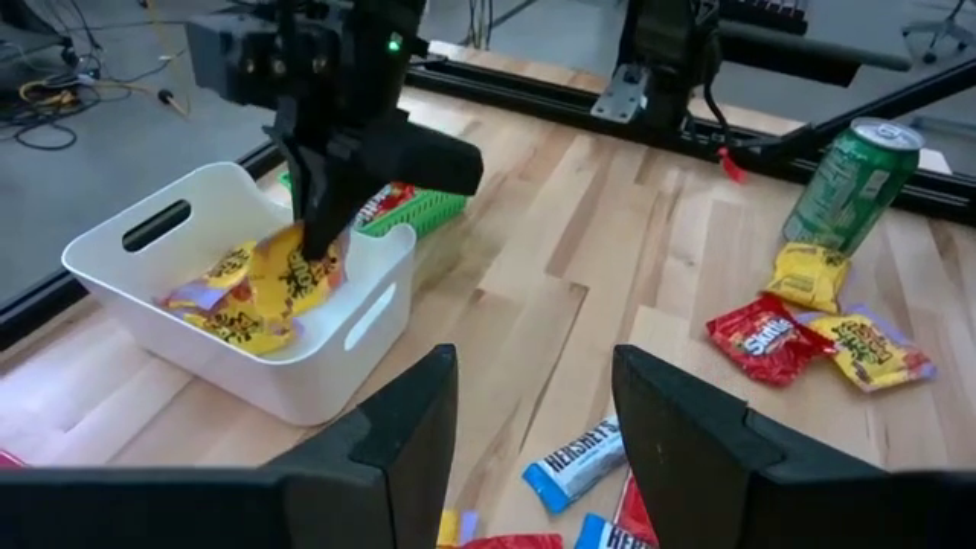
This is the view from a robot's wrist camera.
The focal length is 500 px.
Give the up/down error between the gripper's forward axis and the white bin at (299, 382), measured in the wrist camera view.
Estimate: 9.2 centimetres down.
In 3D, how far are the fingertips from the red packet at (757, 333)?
About 33.9 centimetres.
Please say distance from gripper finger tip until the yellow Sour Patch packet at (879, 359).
About 38.6 centimetres.
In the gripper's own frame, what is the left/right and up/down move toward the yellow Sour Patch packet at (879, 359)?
Move 28.2 centimetres right and 12.7 centimetres down.
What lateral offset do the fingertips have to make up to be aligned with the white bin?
Approximately 11.8 centimetres left.
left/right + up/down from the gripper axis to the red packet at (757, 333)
Move 19.6 centimetres right and 11.5 centimetres down.
